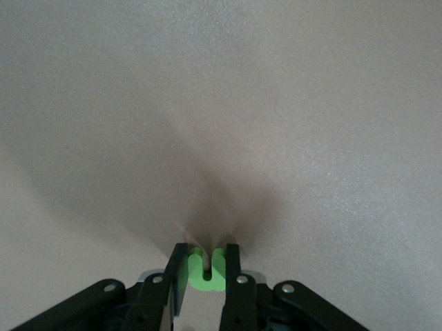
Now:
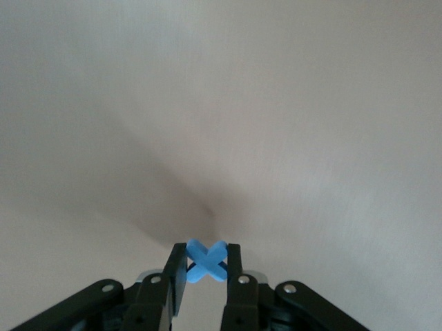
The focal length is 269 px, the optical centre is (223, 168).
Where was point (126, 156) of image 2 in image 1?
[162, 125]
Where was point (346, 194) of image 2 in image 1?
[421, 207]
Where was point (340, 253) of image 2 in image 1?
[398, 276]
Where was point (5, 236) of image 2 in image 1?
[22, 196]
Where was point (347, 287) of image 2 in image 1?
[399, 317]
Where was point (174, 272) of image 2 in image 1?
on the gripper
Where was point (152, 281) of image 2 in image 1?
on the gripper
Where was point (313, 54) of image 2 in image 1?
[417, 23]
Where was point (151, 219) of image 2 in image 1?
[181, 202]
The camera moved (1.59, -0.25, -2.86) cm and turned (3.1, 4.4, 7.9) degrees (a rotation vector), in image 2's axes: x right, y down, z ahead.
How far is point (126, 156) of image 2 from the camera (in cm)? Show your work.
Same point in image 1: (162, 125)
Lens distortion: small
Corrected for the turn = (162, 125) rotated by (-3.1, -4.4, -7.9) degrees = (136, 149)
Parallax in x = 136 - 126 = 10 px
Pixels from centre = 136 - 223 = -87 px
Depth = (focal length × move right - pixels from centre × move ahead) / parallax = (269 × 1.59 - (-87) × (-2.86)) / 10 = (427.71 - 248.82) / 10 = 178.89 / 10 = 17.9 cm
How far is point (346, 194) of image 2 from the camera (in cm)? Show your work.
Same point in image 1: (421, 207)
Lens distortion: small
Corrected for the turn = (421, 207) rotated by (-3.1, -4.4, -7.9) degrees = (396, 194)
Parallax in x = 396 - 346 = 50 px
Pixels from centre = 396 - 223 = 173 px
Depth = (focal length × move right - pixels from centre × move ahead) / parallax = (269 × 1.59 - 173 × (-2.86)) / 50 = (427.71 - (-494.78)) / 50 = 922.49 / 50 = 18.4 cm
